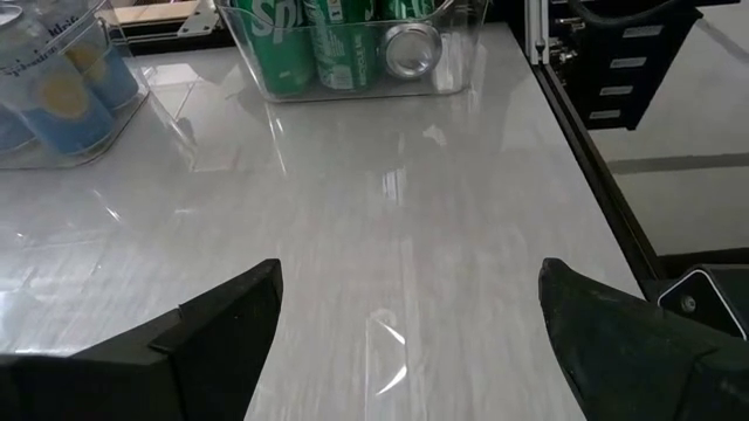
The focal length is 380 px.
If a cursor moved straight across the picture from left to right, would it pass the silver lid at (412, 48) before the silver-topped can at (48, 97)?
Options: no | yes
no
Sweeping your eyes across this photo in one direction, from which side, left or right, should you start so that the silver lid at (412, 48) is seen before the silver-topped can at (48, 97)?
Options: right | left
right
